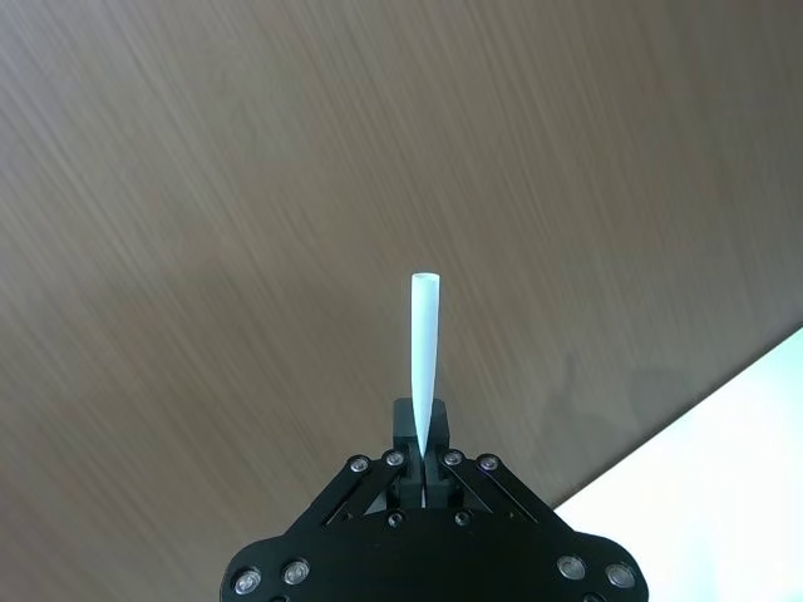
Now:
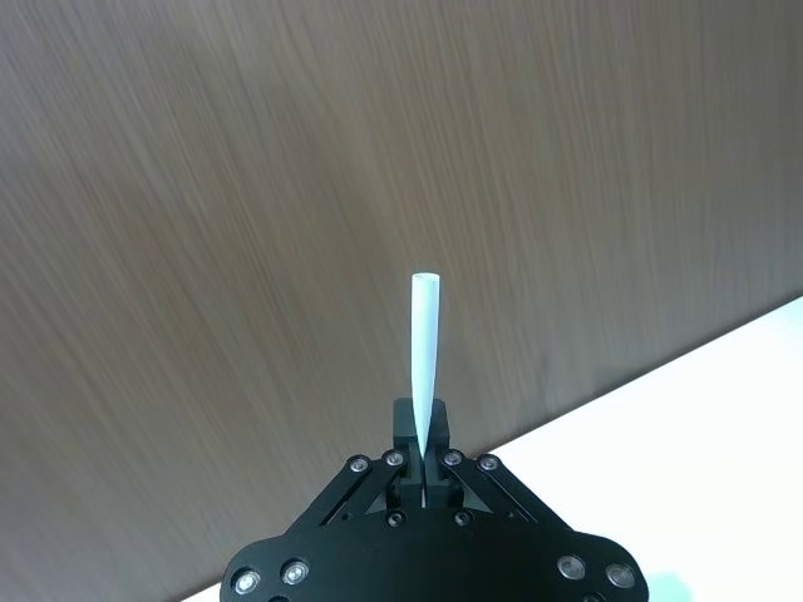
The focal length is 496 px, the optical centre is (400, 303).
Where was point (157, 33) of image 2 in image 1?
[198, 236]
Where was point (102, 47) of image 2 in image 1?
[157, 255]
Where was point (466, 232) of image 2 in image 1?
[468, 341]
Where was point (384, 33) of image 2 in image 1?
[377, 198]
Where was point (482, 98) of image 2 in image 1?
[465, 232]
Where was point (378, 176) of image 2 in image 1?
[387, 310]
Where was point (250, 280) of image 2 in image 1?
[291, 413]
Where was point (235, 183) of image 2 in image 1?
[270, 338]
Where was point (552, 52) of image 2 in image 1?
[519, 184]
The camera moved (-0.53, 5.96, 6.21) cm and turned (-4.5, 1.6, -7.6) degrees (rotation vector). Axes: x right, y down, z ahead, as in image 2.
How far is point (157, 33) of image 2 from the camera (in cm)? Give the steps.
Match in image 1: (198, 236)
Lens distortion: small
With the camera's turn undone = (198, 236) rotated by (4.5, -1.6, 7.6) degrees = (192, 167)
Parallax in y = 167 − 33 = 134 px
Pixels from centre = 167 − 303 = -136 px
Depth = (focal length × move down − pixels from centre × move ahead) ÷ parallax = (496 × 5.96 − (-136) × 6.21) ÷ 134 = (2956.16 − (-844.56)) ÷ 134 = 3800.72 ÷ 134 = 28.4 cm
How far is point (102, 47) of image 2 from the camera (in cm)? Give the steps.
Match in image 1: (157, 255)
Lens distortion: small
With the camera's turn undone = (157, 255) rotated by (4.5, -1.6, 7.6) degrees = (148, 181)
Parallax in y = 181 − 47 = 134 px
Pixels from centre = 181 − 303 = -122 px
Depth = (focal length × move down − pixels from centre × move ahead) ÷ parallax = (496 × 5.96 − (-122) × 6.21) ÷ 134 = (2956.16 − (-757.62)) ÷ 134 = 3713.78 ÷ 134 = 27.7 cm
